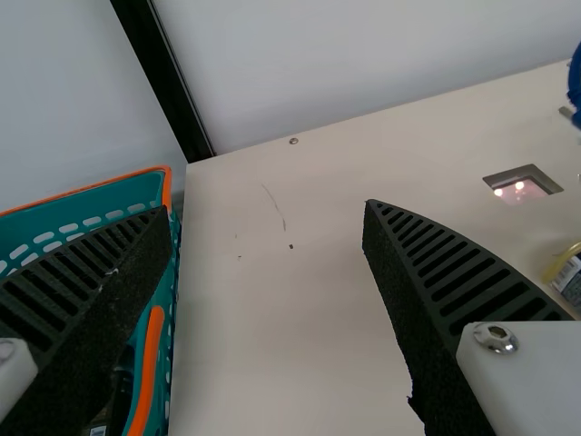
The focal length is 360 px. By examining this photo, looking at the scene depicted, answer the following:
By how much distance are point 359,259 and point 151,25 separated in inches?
14.67

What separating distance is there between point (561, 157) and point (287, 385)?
397mm

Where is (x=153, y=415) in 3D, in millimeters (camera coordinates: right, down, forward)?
(-97, 145, 249)

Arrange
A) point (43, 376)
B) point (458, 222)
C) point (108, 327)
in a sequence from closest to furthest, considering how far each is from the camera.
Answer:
point (43, 376) → point (108, 327) → point (458, 222)

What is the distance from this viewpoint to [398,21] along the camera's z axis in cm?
51.2

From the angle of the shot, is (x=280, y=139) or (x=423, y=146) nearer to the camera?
(x=423, y=146)

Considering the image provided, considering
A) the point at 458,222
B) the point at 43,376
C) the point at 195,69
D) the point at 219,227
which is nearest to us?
the point at 43,376

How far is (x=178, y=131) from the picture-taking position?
20.45 inches

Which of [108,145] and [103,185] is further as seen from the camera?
[108,145]

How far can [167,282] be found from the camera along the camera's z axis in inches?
13.64

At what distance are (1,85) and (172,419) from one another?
0.495m

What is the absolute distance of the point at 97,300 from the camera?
0.086 m

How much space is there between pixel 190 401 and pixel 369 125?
16.46 inches

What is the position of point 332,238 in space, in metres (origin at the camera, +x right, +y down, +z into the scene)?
(0.046, 0.029, 0.388)

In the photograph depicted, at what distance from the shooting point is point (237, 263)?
0.387m

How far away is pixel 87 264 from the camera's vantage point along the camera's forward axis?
0.097 m

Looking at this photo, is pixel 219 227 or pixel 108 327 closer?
pixel 108 327

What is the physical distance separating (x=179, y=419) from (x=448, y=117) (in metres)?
0.489

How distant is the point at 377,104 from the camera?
590 mm

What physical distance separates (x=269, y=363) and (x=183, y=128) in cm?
35.9

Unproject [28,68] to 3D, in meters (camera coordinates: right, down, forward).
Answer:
(-0.354, -0.194, 0.473)

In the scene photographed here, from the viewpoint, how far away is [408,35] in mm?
528

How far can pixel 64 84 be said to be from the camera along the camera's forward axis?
0.493 metres
